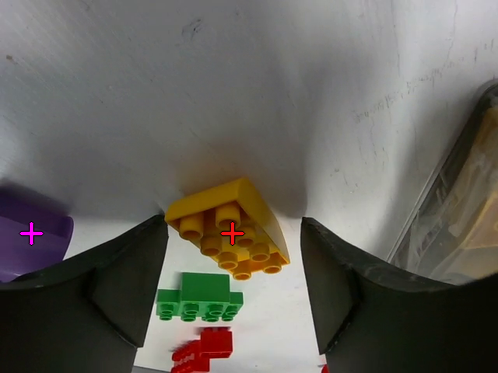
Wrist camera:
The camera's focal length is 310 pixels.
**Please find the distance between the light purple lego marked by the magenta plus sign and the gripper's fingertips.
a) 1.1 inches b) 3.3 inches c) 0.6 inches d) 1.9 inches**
b)

